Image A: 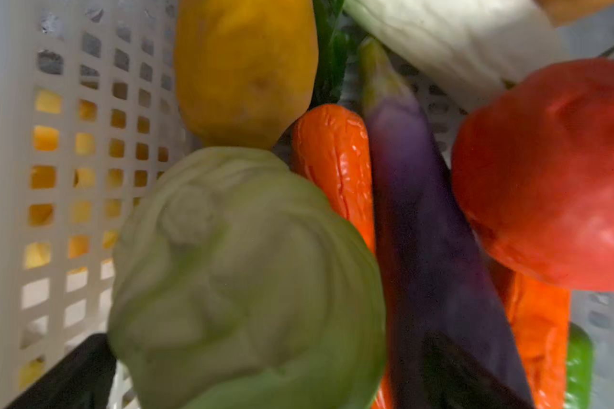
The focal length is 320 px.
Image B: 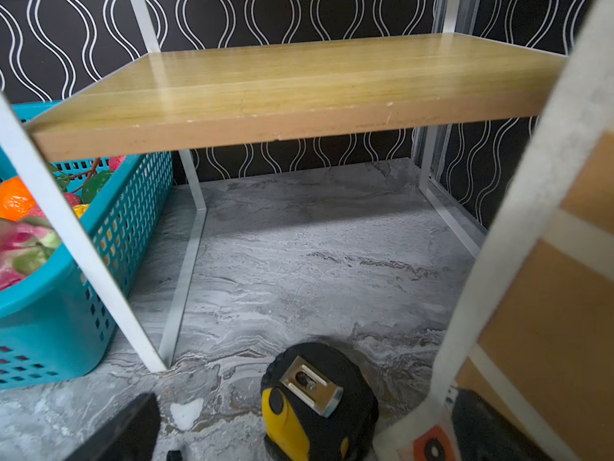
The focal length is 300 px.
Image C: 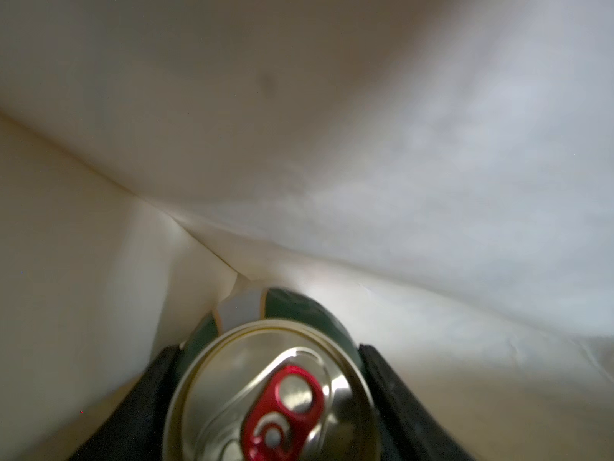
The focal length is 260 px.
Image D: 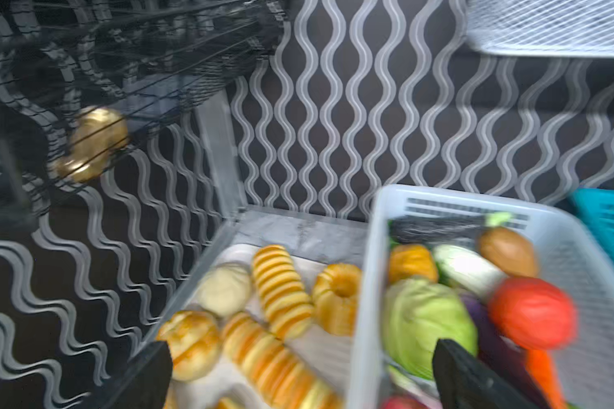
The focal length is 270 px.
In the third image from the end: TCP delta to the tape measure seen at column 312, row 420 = Right: 0 cm; down: 7 cm; forward: 4 cm
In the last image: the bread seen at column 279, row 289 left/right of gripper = Left
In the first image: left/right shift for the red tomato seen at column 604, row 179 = Right: 9 cm
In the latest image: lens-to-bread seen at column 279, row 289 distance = 37 cm
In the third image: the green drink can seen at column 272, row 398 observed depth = 7 cm
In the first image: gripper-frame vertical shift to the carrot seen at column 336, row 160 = Up: 3 cm
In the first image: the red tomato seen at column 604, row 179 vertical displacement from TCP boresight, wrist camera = Up: 5 cm
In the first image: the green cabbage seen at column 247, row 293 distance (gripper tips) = 3 cm
